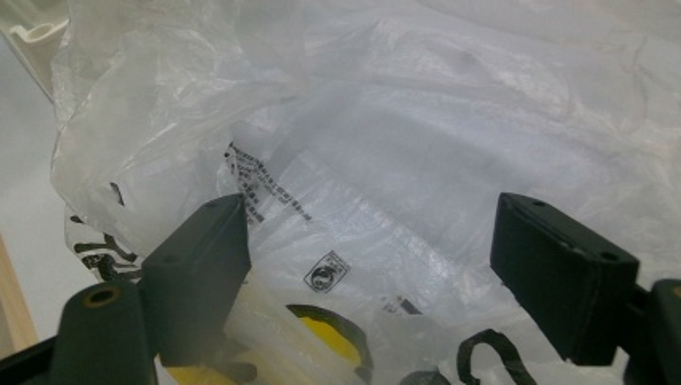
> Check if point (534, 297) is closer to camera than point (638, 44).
yes
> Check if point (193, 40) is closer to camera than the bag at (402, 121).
yes
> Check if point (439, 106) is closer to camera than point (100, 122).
no
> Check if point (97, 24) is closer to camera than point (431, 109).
yes
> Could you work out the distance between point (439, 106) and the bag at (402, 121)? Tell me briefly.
The estimated distance from the bag at (402, 121) to point (439, 106) is 1.0 inches.
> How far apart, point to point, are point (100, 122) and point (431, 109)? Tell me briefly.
A string stretched from point (100, 122) to point (431, 109) would measure 7.0 inches.
